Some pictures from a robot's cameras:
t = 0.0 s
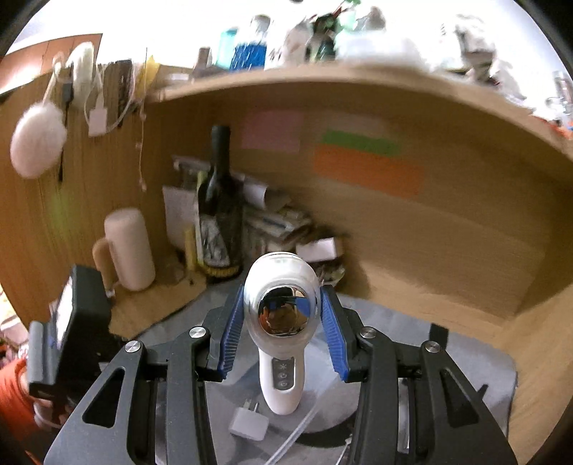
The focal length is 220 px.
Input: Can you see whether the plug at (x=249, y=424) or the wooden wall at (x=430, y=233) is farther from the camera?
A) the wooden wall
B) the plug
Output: A
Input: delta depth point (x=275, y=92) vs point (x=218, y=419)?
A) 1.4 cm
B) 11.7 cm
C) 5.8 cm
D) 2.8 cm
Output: C
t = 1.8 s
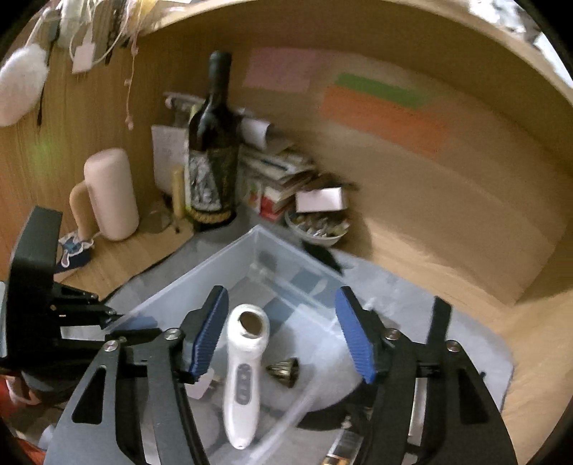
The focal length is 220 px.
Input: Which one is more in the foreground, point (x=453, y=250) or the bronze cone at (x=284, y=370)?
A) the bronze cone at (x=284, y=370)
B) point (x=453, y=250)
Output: A
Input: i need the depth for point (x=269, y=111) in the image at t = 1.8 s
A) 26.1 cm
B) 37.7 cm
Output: B
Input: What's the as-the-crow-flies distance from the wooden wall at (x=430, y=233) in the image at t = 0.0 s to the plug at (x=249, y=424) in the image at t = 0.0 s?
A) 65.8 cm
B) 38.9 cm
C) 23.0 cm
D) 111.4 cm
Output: B
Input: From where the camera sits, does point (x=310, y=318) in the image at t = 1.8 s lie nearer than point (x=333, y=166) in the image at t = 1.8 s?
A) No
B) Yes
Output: B
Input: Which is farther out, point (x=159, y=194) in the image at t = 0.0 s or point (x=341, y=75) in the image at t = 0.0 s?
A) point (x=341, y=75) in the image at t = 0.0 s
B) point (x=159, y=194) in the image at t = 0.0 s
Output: B
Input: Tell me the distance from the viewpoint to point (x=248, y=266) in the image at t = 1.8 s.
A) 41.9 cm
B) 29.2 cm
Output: B
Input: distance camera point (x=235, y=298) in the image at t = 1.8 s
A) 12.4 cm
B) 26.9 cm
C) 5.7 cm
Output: B
